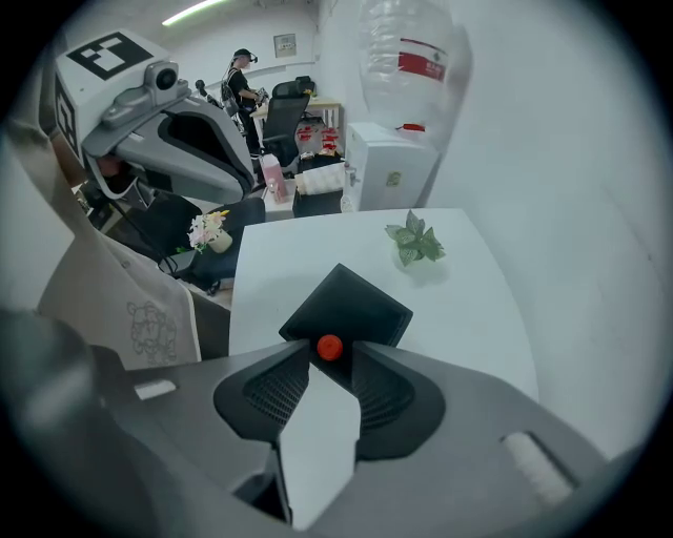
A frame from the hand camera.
What distance is there between the point at (220,231) and the red cap at (330,347)?
=> approx 72.4 centimetres
checking depth order, the red cap at (330,347) or the point at (439,190) nearer the camera?
=> The red cap at (330,347).
What's farther from the viewpoint: the point at (299,160) or the point at (220,231)?
=> The point at (299,160) lies farther out.
